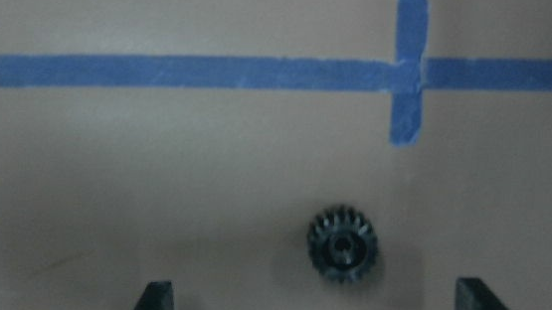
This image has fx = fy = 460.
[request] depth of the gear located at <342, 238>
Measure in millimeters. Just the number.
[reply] 147
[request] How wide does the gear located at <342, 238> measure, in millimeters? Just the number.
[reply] 22
